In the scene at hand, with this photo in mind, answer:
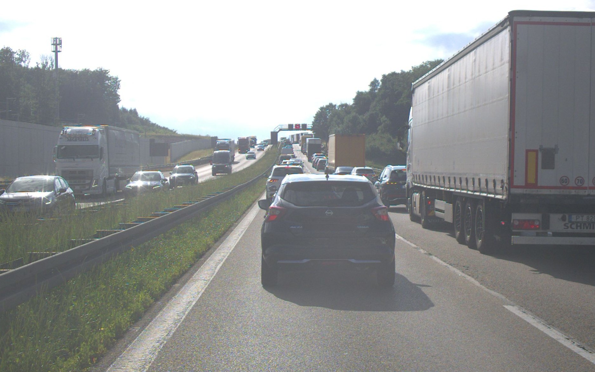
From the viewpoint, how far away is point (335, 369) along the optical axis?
842cm

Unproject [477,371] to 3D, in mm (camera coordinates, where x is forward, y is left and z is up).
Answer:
(8306, -1377, -1405)

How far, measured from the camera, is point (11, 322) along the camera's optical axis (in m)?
8.13

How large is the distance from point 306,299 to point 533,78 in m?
6.28

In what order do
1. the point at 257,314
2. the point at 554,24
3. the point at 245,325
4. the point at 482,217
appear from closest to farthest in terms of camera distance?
the point at 245,325
the point at 257,314
the point at 554,24
the point at 482,217

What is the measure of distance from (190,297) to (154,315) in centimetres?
151

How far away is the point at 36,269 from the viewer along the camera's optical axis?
28.9ft

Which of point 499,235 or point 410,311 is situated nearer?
point 410,311

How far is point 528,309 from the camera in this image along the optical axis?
12093 mm

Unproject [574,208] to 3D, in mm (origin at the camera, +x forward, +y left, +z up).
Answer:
(20909, -5337, -426)

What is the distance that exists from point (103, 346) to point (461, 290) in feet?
20.2

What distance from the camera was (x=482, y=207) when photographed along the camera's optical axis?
2107cm

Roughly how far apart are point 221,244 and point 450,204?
667 cm

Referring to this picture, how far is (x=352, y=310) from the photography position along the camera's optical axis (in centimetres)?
1198

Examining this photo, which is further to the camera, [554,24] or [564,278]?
[554,24]

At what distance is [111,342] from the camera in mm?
9349

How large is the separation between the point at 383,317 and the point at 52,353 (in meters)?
4.48

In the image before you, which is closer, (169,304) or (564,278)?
(169,304)

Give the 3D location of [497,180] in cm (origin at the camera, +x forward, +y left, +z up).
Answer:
(1873, -345, 9)

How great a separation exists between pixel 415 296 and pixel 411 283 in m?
1.88

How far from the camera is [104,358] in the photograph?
8.88m

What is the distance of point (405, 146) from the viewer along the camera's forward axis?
32.6 meters

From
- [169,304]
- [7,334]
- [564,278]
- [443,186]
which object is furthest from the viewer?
[443,186]
